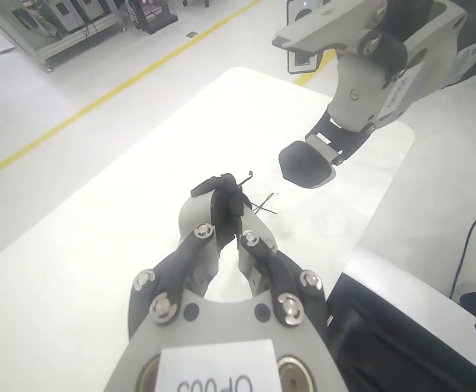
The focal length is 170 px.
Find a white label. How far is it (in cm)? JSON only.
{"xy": [217, 367], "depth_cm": 4.7}
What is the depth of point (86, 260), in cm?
35.5
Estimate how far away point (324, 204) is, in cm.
35.7
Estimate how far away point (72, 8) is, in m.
1.966
